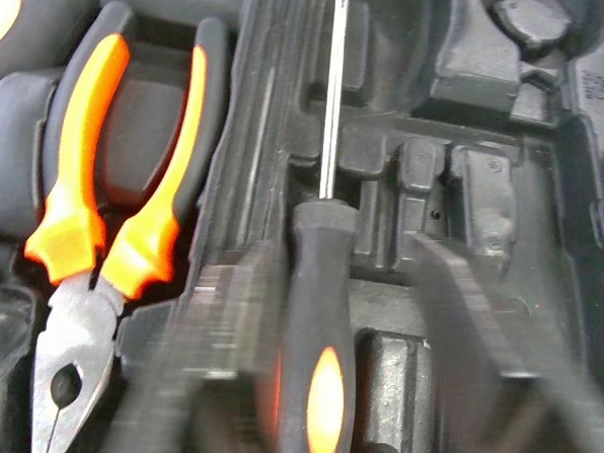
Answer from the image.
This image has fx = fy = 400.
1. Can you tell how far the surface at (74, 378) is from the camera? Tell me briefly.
Approximately 4.1 in.
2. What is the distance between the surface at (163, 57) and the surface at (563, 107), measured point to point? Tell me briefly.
Roughly 6.2 in.
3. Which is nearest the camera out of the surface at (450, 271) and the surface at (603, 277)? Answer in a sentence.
That's the surface at (450, 271).
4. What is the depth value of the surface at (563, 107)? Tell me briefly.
Depth: 6.3 in.
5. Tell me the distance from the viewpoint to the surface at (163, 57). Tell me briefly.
5.8 in, roughly.
